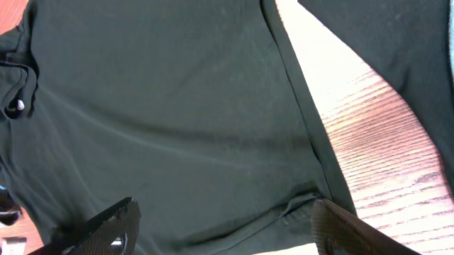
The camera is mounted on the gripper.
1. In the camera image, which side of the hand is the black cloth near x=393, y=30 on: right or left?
Right
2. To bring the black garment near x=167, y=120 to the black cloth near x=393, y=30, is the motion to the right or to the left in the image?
Right
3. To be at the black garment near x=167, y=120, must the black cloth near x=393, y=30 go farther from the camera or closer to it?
Farther
